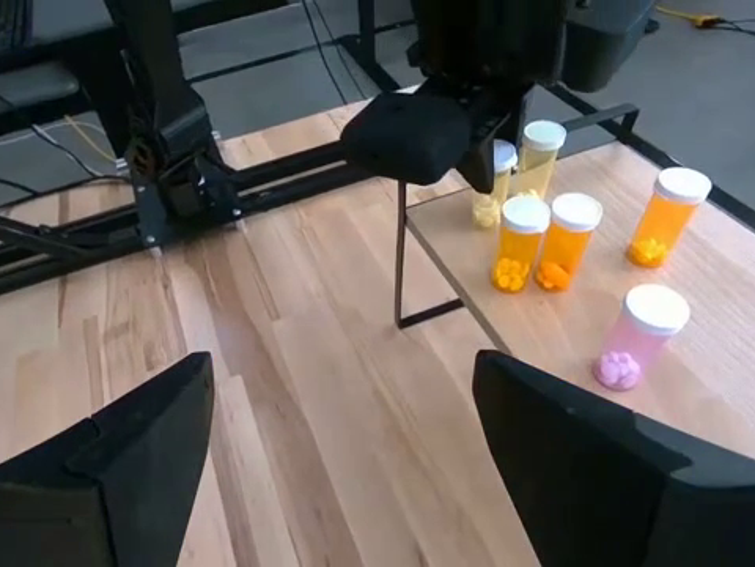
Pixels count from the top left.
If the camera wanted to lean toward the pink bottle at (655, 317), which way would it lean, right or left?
right
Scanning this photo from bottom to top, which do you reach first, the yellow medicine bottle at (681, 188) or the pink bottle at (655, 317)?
the pink bottle
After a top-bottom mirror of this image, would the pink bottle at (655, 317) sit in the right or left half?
right
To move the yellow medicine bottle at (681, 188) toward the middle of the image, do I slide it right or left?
left
